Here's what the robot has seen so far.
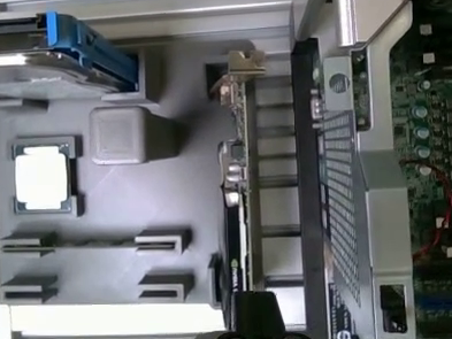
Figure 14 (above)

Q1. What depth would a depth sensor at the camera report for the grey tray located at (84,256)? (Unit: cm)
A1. 37.0cm

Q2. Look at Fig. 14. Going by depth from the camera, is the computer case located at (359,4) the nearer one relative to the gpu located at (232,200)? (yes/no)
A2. Yes

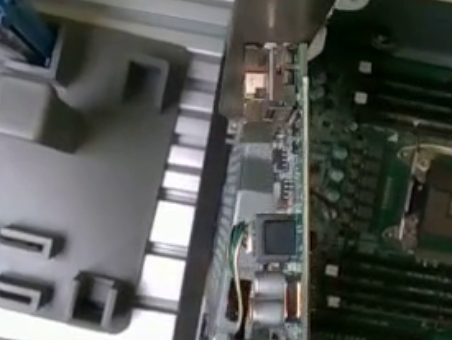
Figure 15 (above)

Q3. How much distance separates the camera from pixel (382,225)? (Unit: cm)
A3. 44.3cm

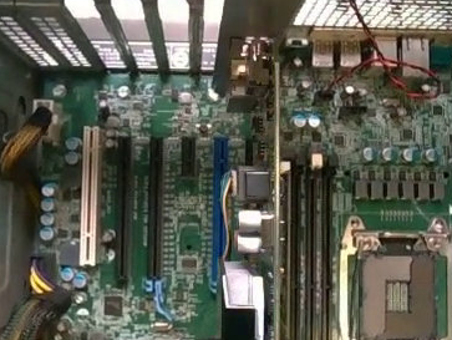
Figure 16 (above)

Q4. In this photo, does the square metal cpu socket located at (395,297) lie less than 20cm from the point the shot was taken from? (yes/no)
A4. No

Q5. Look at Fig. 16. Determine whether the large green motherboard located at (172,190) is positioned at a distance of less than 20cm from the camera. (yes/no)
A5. No

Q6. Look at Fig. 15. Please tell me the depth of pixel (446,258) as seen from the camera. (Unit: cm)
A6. 44.3cm

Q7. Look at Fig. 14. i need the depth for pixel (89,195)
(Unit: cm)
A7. 36.7cm

